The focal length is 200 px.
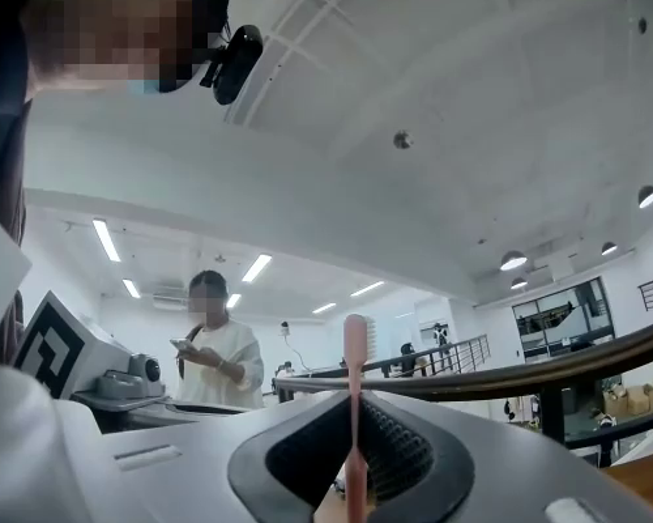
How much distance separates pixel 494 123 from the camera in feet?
5.761

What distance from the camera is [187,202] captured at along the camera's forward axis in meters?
1.354

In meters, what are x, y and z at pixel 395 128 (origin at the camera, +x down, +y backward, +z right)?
(-1.615, -2.087, 0.759)

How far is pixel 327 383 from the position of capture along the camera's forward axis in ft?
2.824

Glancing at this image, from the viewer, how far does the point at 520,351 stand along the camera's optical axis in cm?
361.2

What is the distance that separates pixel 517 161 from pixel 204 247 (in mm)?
5670

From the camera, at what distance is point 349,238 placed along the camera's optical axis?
221.8cm

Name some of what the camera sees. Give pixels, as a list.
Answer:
- slim pink plastic toothbrush (354, 434)

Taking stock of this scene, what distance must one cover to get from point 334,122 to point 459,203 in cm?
250.5

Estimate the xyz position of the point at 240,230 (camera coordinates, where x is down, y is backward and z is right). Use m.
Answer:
(-0.250, -1.547, -0.677)

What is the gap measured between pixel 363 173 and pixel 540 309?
619.2cm

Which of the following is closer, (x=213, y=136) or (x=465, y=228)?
(x=213, y=136)

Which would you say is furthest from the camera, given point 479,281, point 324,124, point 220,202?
point 479,281

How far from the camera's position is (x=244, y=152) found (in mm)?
1760

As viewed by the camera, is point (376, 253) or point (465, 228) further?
point (465, 228)

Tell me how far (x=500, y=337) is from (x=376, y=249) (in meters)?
5.327

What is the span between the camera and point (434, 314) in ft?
15.436

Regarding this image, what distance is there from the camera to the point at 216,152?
1.591 meters
